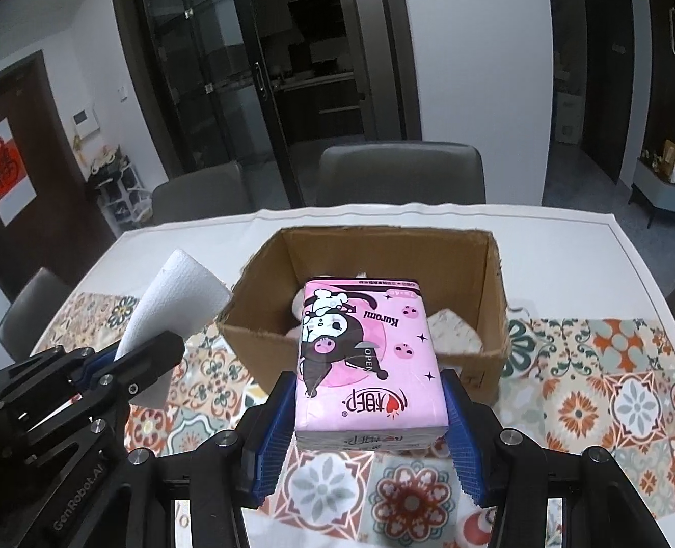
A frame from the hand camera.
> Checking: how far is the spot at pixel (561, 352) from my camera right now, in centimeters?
29.7 centimeters
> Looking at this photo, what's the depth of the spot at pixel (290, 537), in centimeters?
22.0 centimeters
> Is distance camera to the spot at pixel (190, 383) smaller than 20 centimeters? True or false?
false
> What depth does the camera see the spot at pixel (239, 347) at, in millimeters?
252 millimeters
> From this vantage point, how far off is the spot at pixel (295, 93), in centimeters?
297.1 centimeters
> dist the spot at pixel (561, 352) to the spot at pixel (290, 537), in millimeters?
364 millimeters
